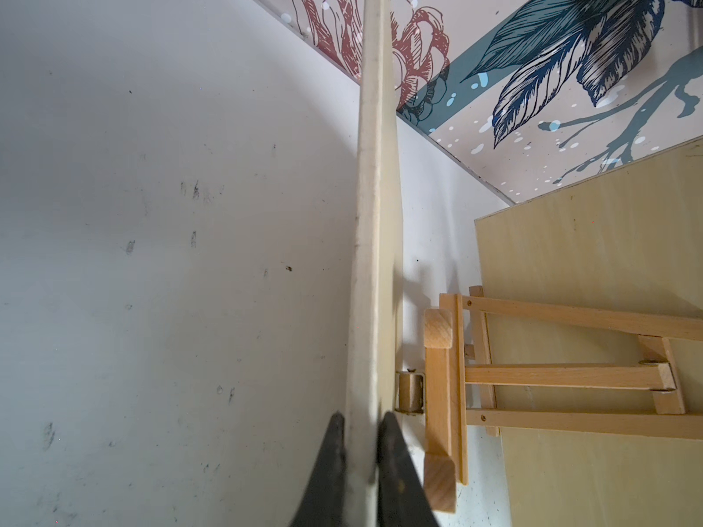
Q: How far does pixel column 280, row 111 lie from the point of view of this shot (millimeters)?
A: Close to 307 mm.
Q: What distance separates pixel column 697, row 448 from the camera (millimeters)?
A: Estimated at 244 mm.
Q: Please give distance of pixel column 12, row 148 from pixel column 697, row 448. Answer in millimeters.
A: The distance is about 539 mm.
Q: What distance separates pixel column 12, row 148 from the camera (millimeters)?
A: It's about 179 mm away.
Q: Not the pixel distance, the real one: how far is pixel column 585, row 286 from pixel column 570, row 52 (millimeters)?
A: About 311 mm.
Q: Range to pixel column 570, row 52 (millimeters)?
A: 397 mm or so.
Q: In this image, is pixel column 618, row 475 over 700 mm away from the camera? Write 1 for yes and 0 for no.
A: 0
